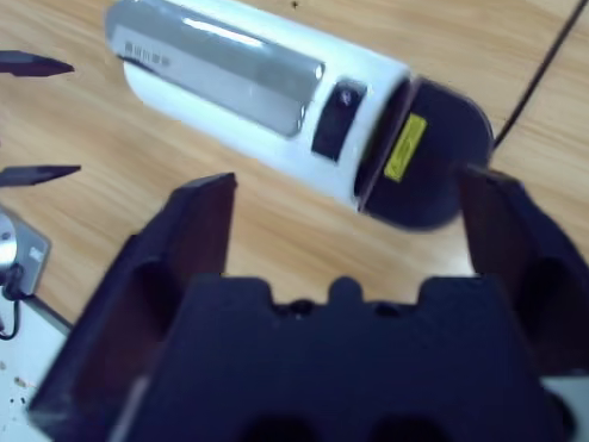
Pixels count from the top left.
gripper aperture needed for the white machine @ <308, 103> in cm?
roughly 9.4 cm
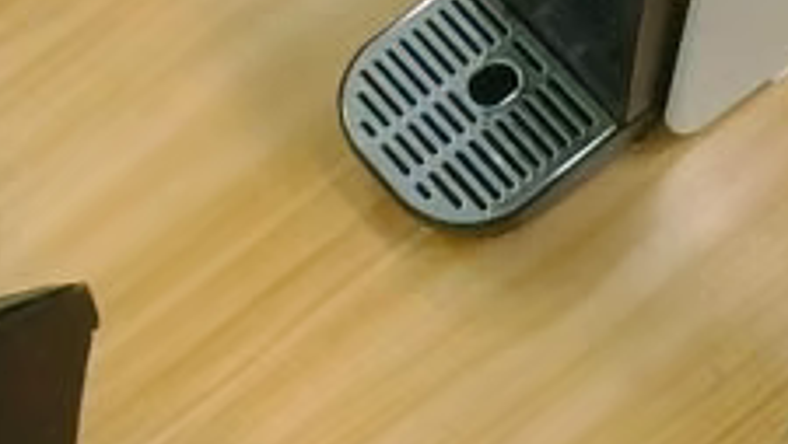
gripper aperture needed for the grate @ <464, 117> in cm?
roughly 8.4 cm
